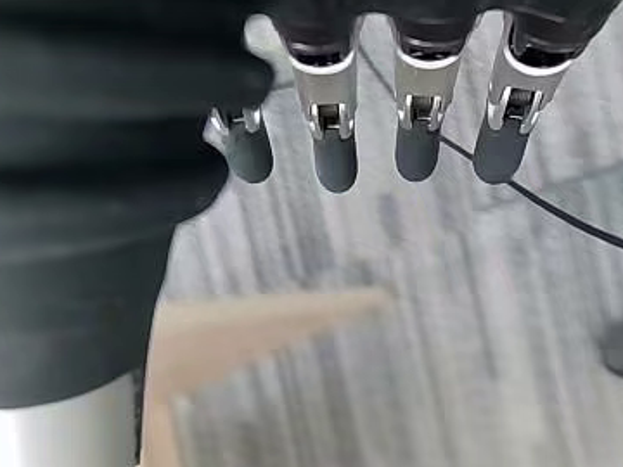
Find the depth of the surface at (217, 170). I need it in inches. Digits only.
2.6
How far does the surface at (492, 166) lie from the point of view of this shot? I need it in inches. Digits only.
7.5
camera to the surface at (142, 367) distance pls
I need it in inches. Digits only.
2.7
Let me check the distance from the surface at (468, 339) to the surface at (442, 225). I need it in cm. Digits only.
13.0
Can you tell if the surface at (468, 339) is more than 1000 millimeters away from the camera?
no
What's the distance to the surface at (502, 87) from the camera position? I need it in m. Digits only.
0.159
